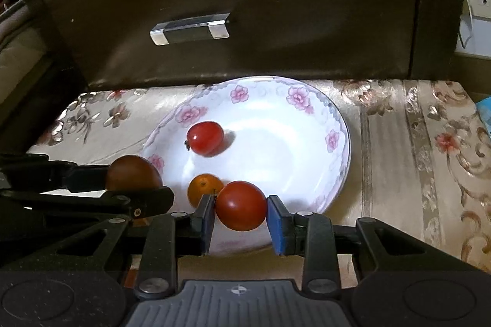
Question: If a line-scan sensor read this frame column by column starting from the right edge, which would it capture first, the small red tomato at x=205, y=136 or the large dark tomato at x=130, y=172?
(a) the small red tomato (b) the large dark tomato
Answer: a

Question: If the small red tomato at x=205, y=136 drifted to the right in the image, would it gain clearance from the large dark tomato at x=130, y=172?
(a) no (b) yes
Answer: b

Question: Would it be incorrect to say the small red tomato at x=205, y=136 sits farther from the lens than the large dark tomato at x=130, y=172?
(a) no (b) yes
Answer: a

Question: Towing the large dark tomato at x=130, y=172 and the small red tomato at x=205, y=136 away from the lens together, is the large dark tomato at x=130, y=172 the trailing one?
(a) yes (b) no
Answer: a

